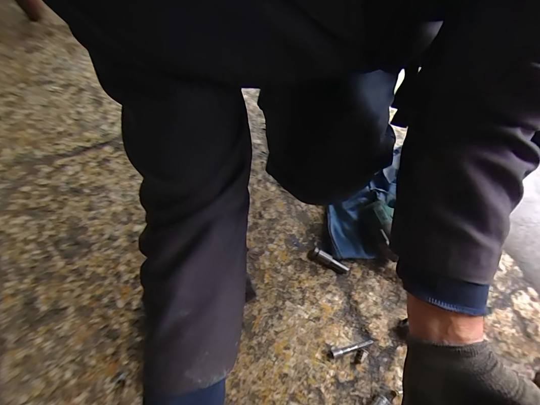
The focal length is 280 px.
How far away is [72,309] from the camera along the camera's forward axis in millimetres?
520

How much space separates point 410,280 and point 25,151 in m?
0.845

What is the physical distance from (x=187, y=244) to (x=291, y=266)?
1.195 ft

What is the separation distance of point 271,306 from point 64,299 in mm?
387

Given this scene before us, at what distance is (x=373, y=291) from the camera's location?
22.27 inches

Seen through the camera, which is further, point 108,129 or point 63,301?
point 108,129

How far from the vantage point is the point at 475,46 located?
0.229 meters

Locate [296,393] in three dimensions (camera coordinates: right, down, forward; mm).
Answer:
(46, 331, 488)

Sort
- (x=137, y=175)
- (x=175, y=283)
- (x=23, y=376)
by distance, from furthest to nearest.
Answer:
(x=137, y=175), (x=23, y=376), (x=175, y=283)

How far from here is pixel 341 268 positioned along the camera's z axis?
0.569 metres

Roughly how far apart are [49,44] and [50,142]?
0.372 metres

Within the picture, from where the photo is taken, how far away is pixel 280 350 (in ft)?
1.686

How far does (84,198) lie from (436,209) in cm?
66.8

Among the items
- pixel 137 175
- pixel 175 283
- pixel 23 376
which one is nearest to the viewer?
pixel 175 283

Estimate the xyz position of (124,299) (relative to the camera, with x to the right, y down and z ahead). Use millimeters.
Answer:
(-275, 183, 532)

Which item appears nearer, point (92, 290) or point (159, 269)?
point (159, 269)

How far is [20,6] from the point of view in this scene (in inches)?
32.97

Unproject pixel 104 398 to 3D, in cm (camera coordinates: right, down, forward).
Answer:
(-27.7, 32.6, 46.9)

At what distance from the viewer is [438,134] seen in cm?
26.1

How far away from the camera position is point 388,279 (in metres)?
0.578

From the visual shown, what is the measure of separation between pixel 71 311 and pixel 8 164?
15.06 inches

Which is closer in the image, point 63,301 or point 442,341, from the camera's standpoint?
point 442,341

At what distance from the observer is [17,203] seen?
1.986 feet
